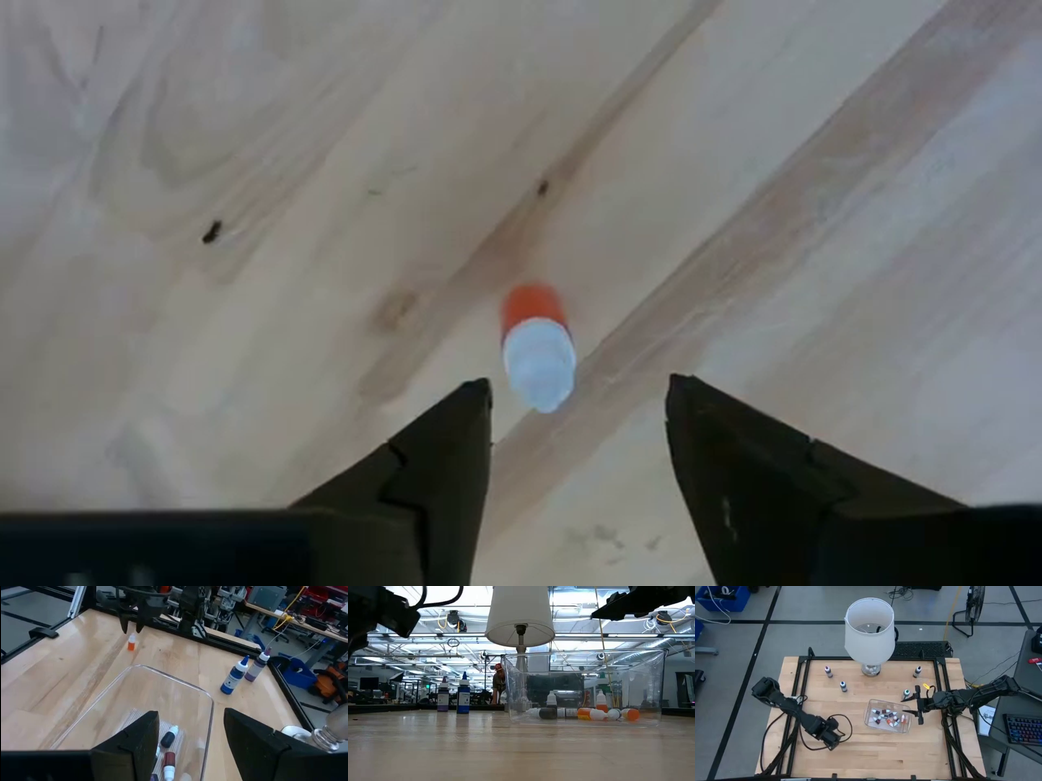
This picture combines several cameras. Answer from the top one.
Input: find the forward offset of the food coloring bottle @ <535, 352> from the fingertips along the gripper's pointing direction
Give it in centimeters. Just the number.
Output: 2.7
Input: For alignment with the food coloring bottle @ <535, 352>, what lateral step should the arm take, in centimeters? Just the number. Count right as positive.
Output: -0.8
